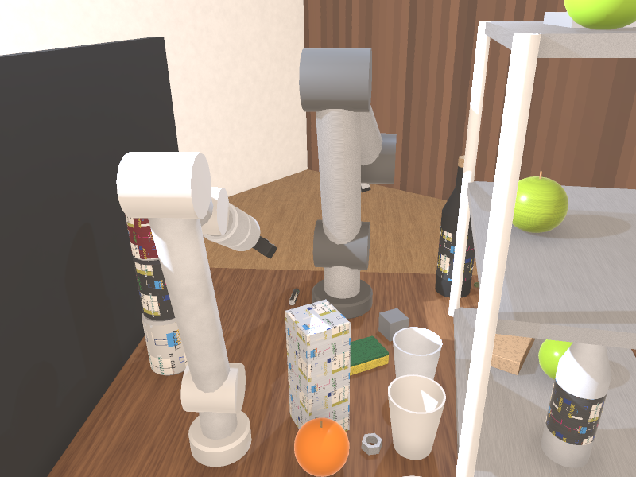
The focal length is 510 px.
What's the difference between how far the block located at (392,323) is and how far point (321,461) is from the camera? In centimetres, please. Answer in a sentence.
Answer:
Measured from the camera, the block located at (392,323) sits behind point (321,461) by 29.4 centimeters.
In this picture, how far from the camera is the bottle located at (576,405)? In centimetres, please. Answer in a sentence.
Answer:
From where the picture was taken, the bottle located at (576,405) is about 63.0 centimeters away.
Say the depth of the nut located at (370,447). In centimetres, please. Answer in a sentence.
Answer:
Looking through the camera, the nut located at (370,447) is about 70.9 centimeters away.
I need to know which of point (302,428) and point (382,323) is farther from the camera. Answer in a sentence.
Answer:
Measured from the camera, the farther of point (302,428) and point (382,323) is point (382,323).
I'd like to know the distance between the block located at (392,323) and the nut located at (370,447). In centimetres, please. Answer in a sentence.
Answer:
The 3D distance between the block located at (392,323) and the nut located at (370,447) comes to 27.8 centimeters.
